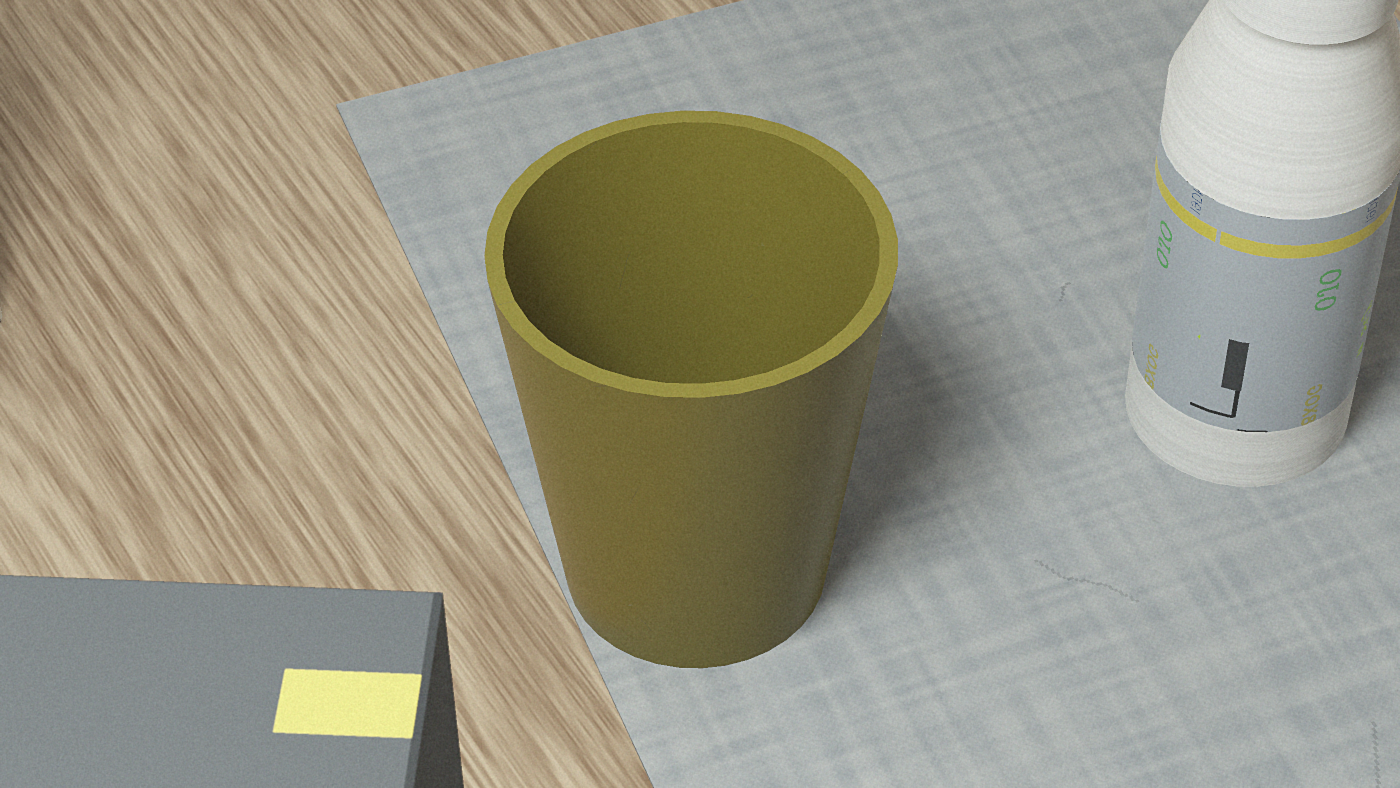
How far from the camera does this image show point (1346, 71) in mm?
508

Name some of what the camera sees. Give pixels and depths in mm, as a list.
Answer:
- cup [693,298]: 547 mm

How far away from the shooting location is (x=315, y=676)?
30.4cm

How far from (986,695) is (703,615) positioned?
0.053m

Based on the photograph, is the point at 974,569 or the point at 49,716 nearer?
the point at 49,716

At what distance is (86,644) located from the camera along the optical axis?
307mm

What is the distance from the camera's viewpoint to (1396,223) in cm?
62.1

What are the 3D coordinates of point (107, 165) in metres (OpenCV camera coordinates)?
(-0.123, -0.047, 0.638)

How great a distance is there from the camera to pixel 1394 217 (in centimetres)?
62.2

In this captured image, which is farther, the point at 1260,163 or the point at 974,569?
the point at 974,569

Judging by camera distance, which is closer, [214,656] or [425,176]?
[214,656]

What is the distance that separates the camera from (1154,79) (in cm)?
65.2

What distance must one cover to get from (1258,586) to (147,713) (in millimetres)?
299

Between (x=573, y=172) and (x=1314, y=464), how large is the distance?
6.08 inches

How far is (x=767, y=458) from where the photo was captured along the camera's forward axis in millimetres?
496

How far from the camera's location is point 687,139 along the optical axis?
1.725ft

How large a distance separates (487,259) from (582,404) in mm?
31

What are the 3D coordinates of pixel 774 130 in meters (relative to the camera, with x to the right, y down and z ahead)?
(0.013, -0.045, 0.522)
